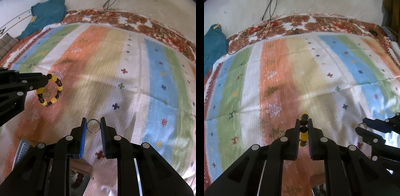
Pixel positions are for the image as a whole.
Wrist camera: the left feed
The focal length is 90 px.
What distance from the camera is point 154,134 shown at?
172 millimetres

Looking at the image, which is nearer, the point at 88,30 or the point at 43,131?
the point at 43,131

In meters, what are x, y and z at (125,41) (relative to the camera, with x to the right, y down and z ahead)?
(0.119, -0.241, 0.331)

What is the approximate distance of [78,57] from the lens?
279mm

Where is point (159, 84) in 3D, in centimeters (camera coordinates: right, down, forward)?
(18.5, -4.0, 23.2)

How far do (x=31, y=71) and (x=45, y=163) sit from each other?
1.051 feet

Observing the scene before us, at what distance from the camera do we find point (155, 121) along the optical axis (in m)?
0.184

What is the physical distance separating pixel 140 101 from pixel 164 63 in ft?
0.745

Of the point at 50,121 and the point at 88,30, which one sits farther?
the point at 88,30

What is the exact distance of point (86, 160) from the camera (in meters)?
0.155

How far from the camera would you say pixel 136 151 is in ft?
0.211

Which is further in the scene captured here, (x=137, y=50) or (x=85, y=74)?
(x=137, y=50)

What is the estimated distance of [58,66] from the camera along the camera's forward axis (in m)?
0.266

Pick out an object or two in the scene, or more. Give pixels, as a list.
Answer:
- beaded bracelet (49, 90)
- thin metal ring (93, 126)

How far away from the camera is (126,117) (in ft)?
0.625

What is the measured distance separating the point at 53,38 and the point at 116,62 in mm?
359

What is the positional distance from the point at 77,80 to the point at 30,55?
304mm

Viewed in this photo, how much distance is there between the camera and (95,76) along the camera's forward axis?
241mm
